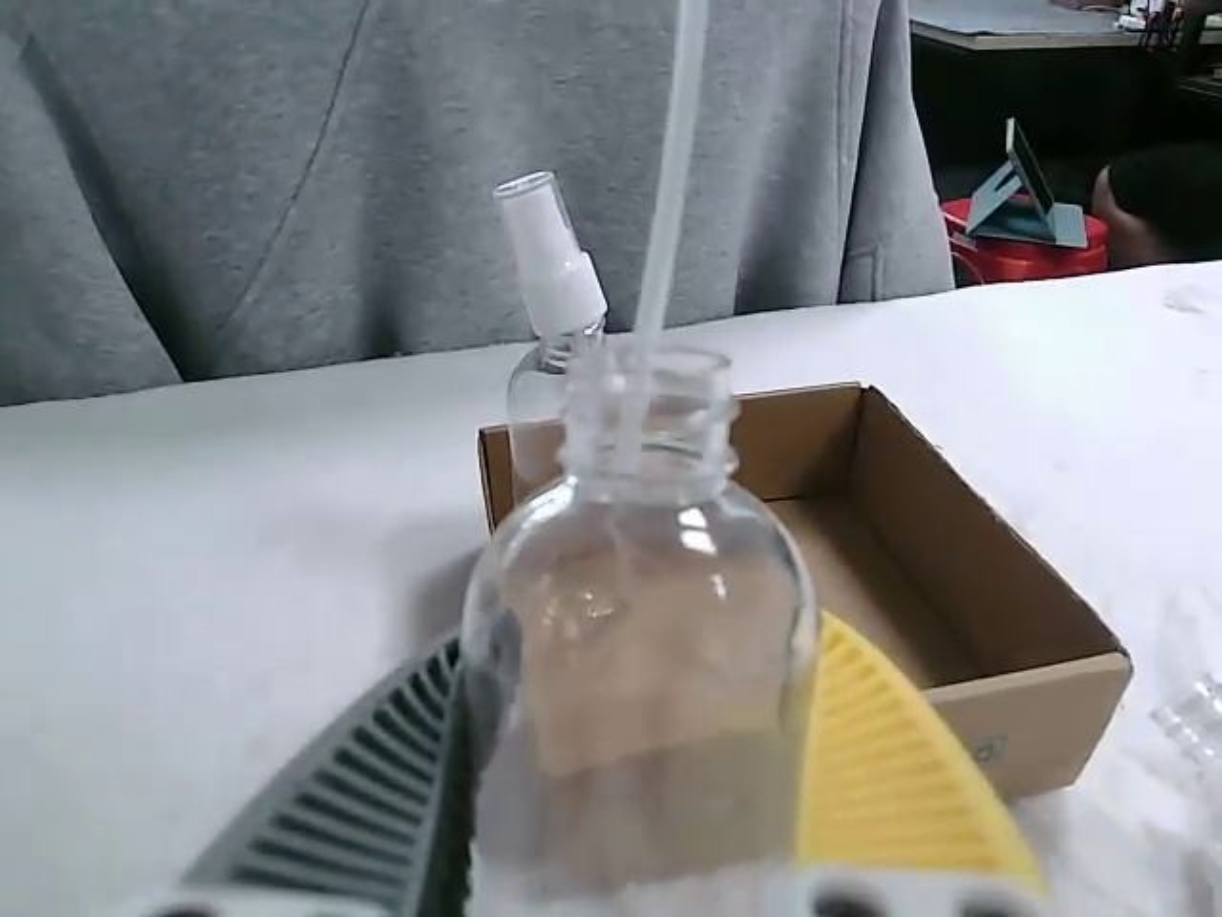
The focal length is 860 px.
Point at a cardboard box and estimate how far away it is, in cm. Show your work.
Position in the image: (955, 595)
Opposite edges: (755, 396), (1092, 748)
Apparent size = √((1092 - 755)² + (748 - 396)²) = 487 px
True size ≈ 16.4 cm
Distance = focal length × true size / apparent size = 860 × 16.4 / 487 = 29.0 cm
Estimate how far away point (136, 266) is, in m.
0.43
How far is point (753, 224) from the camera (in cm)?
50.2
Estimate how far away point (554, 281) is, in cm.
24.4
